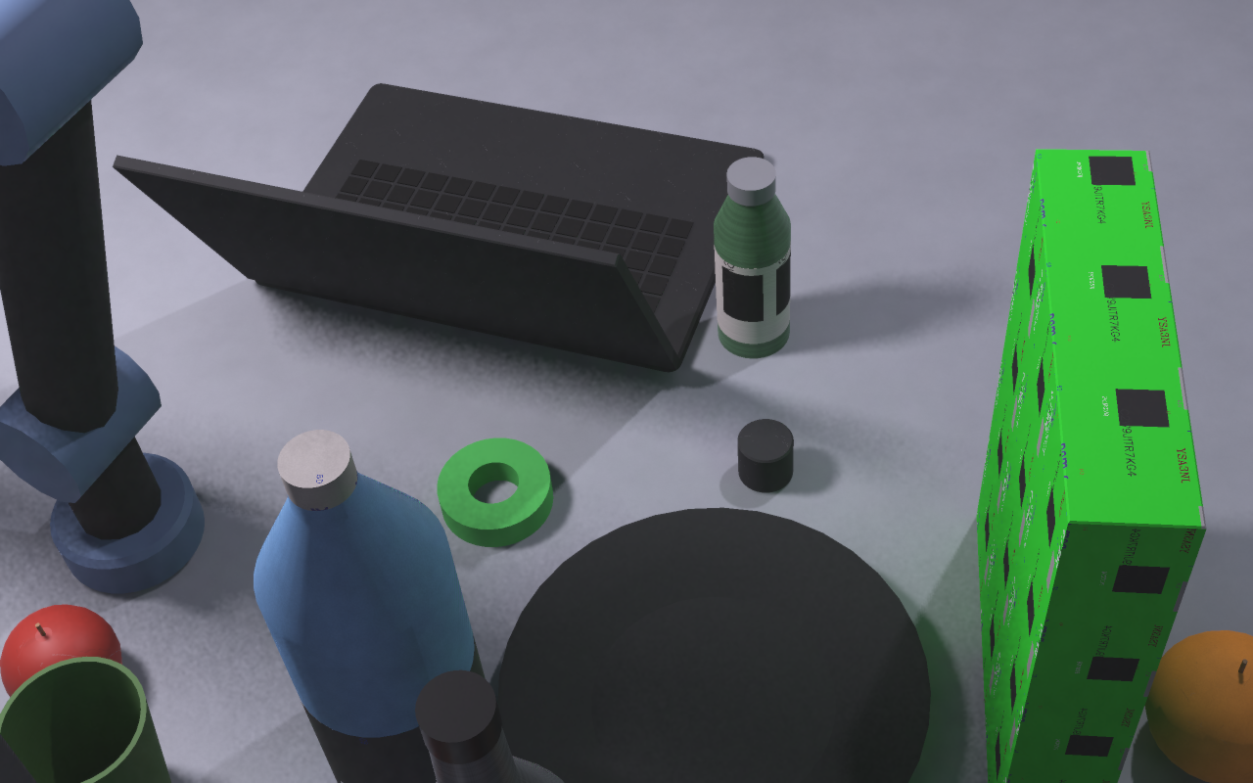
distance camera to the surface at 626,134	48.5 inches
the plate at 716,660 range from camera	37.3 inches
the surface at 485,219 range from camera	46.6 inches
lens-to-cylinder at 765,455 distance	39.5 inches
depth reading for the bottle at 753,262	40.5 inches
